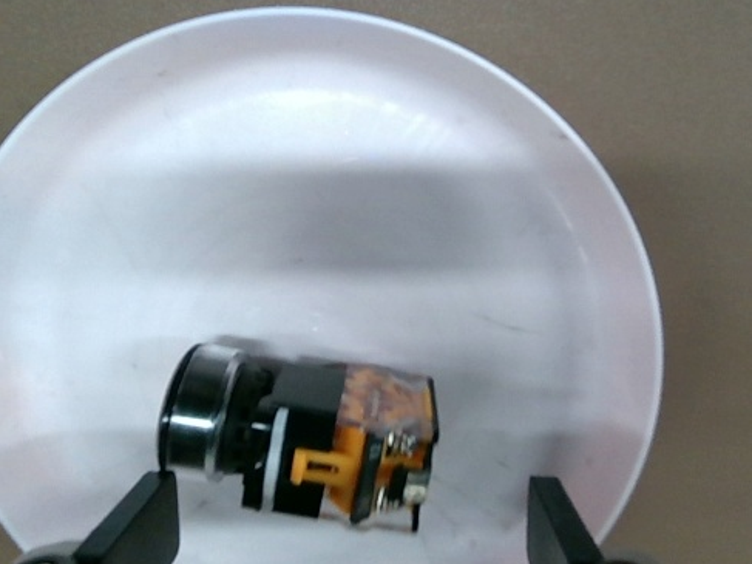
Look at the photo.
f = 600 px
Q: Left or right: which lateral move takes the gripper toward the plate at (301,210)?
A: left
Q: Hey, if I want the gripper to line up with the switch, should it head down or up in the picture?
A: up
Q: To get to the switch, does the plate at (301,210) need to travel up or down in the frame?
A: down
